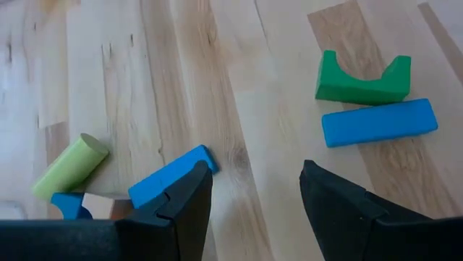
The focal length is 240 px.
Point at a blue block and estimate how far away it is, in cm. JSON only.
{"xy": [404, 119], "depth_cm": 17.0}
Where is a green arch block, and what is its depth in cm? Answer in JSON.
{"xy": [340, 88], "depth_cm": 17.3}
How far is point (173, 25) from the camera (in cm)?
25.0
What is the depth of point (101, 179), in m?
0.222
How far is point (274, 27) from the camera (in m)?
0.226
